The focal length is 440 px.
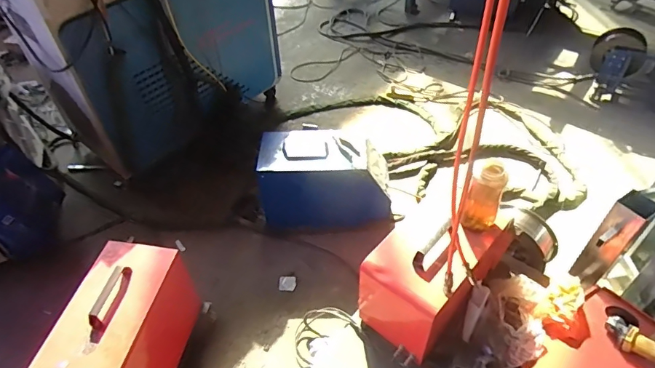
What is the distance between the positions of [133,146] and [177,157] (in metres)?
0.227

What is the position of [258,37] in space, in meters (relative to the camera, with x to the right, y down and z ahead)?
(-0.324, -0.688, 2.047)

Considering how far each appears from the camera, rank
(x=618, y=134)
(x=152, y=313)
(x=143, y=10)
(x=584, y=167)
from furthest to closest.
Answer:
1. (x=618, y=134)
2. (x=584, y=167)
3. (x=143, y=10)
4. (x=152, y=313)

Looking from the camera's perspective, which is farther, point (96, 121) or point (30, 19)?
point (96, 121)

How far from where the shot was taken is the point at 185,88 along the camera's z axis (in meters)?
1.866

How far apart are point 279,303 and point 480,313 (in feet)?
2.395

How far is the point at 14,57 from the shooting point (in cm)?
235.4

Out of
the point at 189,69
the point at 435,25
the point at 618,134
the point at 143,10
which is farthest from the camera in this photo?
the point at 435,25

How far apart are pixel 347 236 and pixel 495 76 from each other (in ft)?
4.404

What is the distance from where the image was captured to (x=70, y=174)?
81.11 inches

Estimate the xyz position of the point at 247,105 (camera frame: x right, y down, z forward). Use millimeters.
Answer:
(-413, -405, 2238)

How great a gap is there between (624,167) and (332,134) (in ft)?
4.468

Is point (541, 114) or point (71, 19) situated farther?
point (541, 114)

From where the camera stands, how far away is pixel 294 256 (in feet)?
5.934

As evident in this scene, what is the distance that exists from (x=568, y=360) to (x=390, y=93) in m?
1.508

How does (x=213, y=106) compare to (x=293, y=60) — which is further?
(x=293, y=60)

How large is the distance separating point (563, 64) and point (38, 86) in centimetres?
291.0

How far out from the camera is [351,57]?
8.541 ft

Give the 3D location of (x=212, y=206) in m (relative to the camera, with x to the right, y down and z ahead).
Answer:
(-0.610, 0.118, 2.322)

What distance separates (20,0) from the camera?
4.854ft

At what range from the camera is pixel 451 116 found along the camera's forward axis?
7.334 ft

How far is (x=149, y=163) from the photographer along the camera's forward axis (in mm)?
2002

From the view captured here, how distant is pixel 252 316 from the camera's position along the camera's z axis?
1.638 m
